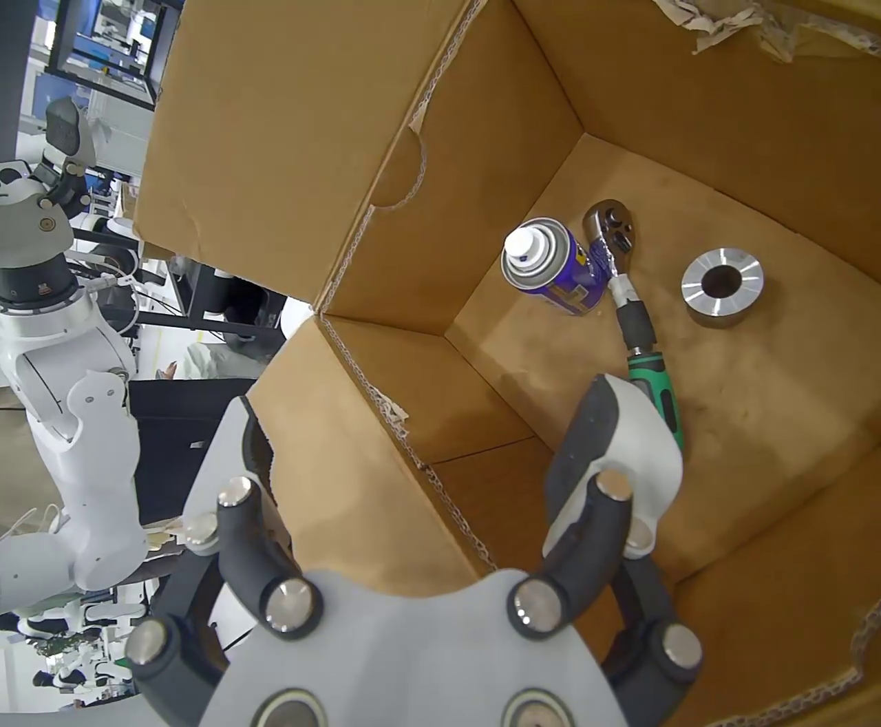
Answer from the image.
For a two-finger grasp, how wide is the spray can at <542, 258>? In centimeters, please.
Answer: 4.0 centimeters
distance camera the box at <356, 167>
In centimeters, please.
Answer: 20.6 centimeters
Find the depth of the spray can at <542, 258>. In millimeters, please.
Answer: 195 millimeters
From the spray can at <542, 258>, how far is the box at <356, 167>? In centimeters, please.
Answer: 13.0 centimeters
